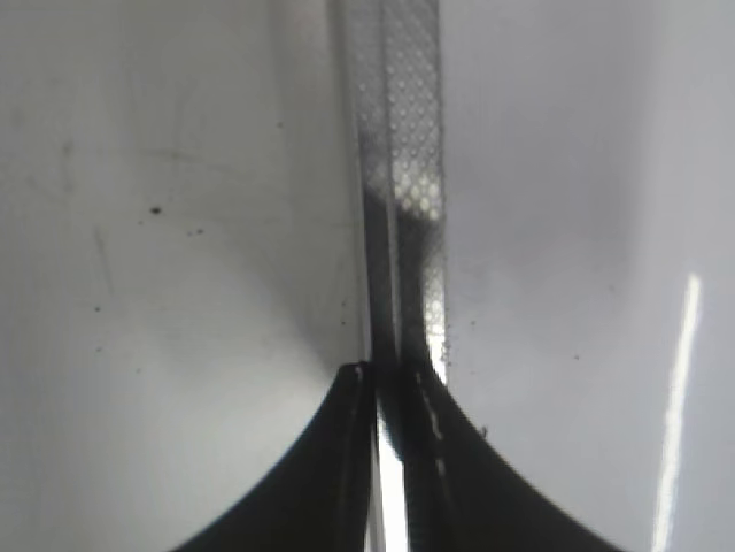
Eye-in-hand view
Query: Estimate the camera's range to the spot at (160, 205). Reply in plain English.
Result: From the viewpoint of this photo, the spot at (160, 205) is 0.10m away.
Query: Estimate the camera's range to the spot at (663, 186). Reply in plain English.
Result: From the viewpoint of this photo, the spot at (663, 186) is 0.11m away.
Query: Estimate the camera's range to the spot at (330, 366). Reply in plain English.
Result: From the viewpoint of this photo, the spot at (330, 366) is 0.12m away.
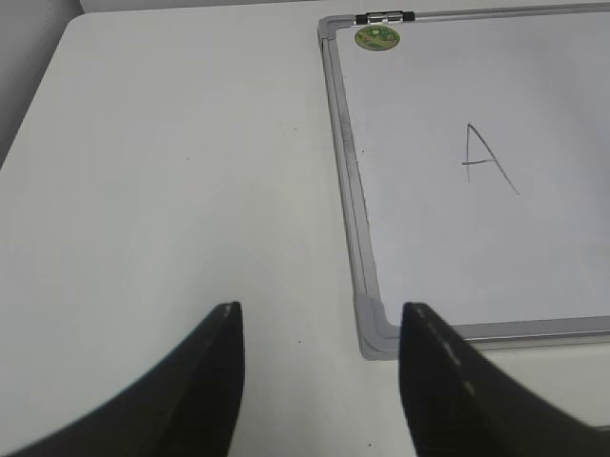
Query: Estimate the camera's range to the spot at (120, 375). Reply in plain English.
Result: From the viewpoint of this photo, the spot at (120, 375) is 0.35m away.
Query: Estimate the camera's range to the spot at (105, 92). Reply in plain English.
Result: From the viewpoint of this photo, the spot at (105, 92) is 0.55m away.
Query: Estimate the camera's range to the spot at (504, 55). Reply in plain English.
Result: From the viewpoint of this photo, the spot at (504, 55) is 0.56m away.
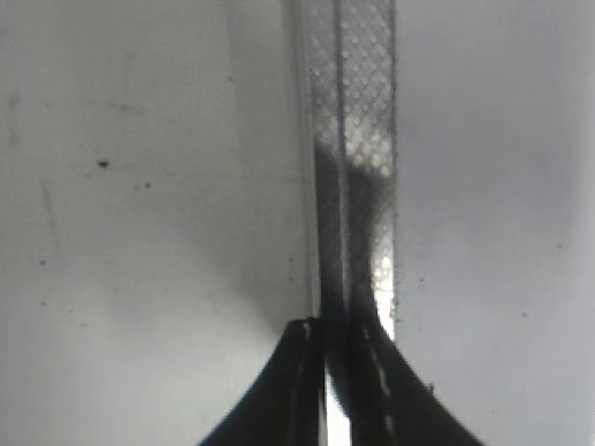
Query: Estimate the camera's range to the spot at (584, 192). Reply in plain English.
Result: From the viewpoint of this photo, the spot at (584, 192) is 0.11m away.
Query: Estimate the camera's range to the spot at (342, 440). Reply in plain English.
Result: From the viewpoint of this photo, the spot at (342, 440) is 0.12m away.
Query: Estimate the camera's range to the spot at (290, 114). Reply in plain English.
Result: From the viewpoint of this photo, the spot at (290, 114) is 0.10m away.
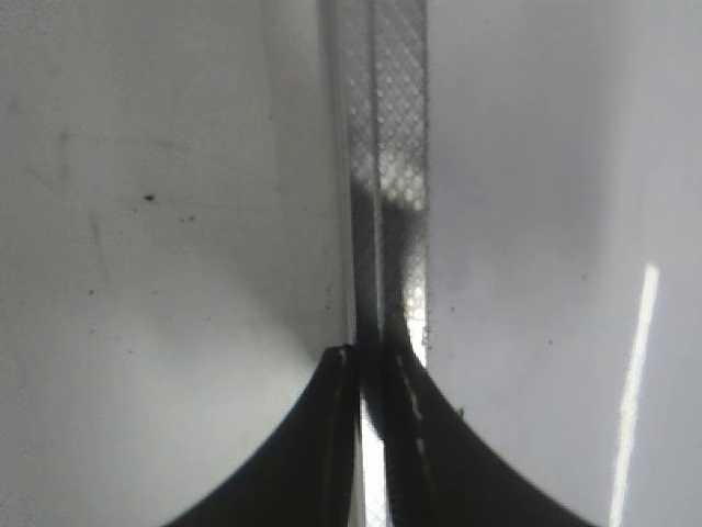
Query: Estimate the camera's range to the spot at (120, 497). Reply in plain English.
Result: From the viewpoint of this photo, the spot at (120, 497) is 0.13m away.
Query: Estimate the camera's range to the spot at (414, 184). Reply in plain English.
Result: From the viewpoint of this photo, the spot at (414, 184) is 0.10m away.
Query: Estimate the camera's range to the spot at (440, 186). Reply in plain English.
Result: From the viewpoint of this photo, the spot at (440, 186) is 0.11m away.
